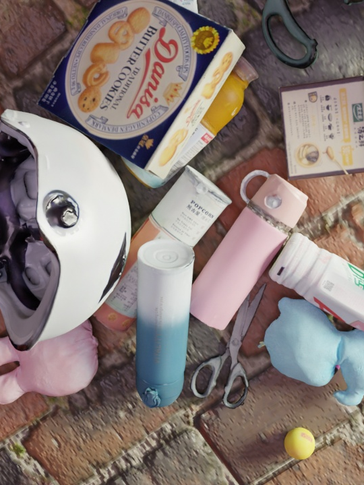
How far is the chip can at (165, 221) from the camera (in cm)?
76.5
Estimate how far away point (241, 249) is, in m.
0.735
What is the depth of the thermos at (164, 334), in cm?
74.3
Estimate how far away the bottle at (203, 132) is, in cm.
74.4
